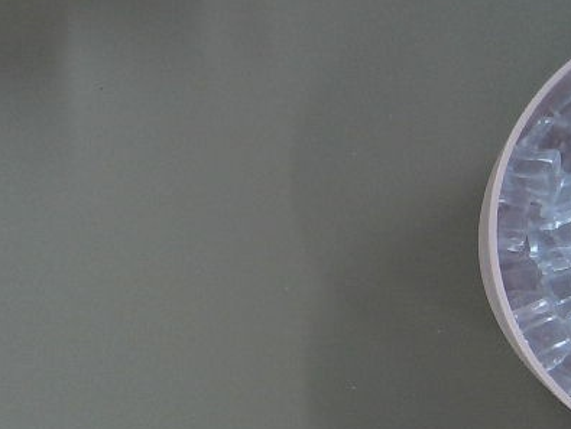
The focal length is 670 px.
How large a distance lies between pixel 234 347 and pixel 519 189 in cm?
17.2

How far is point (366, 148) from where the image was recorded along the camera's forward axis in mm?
400

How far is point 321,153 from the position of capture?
39.8 centimetres

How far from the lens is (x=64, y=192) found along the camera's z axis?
1.275 ft

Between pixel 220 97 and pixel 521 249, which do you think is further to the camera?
pixel 220 97

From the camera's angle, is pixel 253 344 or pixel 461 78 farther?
pixel 461 78

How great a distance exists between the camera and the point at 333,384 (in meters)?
0.38

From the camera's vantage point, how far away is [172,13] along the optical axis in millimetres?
406

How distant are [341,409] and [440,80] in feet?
0.65

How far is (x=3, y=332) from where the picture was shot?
14.79 inches

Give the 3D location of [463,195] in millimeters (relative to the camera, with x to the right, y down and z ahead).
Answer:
(102, -10, 398)

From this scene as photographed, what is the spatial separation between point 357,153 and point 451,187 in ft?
0.19

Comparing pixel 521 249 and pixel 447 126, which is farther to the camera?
pixel 447 126

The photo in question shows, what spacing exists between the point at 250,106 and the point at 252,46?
0.04 meters

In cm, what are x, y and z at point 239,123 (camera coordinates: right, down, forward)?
(-2.7, -5.3, 39.9)

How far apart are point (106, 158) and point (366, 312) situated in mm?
176

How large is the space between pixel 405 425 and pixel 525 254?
0.385 feet

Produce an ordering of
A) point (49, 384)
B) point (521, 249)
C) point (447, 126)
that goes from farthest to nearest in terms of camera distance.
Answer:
point (447, 126) → point (49, 384) → point (521, 249)

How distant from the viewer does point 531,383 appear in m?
0.39

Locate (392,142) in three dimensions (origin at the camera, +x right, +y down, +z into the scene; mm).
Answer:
(61, -41, 401)

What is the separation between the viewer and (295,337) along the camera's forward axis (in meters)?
0.38

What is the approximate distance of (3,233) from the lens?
1.259 ft

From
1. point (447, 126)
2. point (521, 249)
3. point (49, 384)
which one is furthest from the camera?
point (447, 126)
